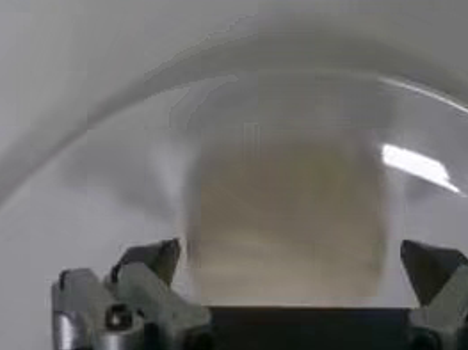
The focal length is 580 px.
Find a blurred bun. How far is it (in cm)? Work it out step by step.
Position in the image: (285, 214)
Opposite edges: (185, 221), (387, 221)
Size in pixels = 387 - 185 = 202 px
Real size ~ 8.5 cm
Depth = focal length * real size / size in pixels = 580 * 8.5 / 202 = 24.4 cm
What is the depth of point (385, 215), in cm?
24.9
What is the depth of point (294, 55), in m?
0.261
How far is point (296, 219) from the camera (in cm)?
24.5
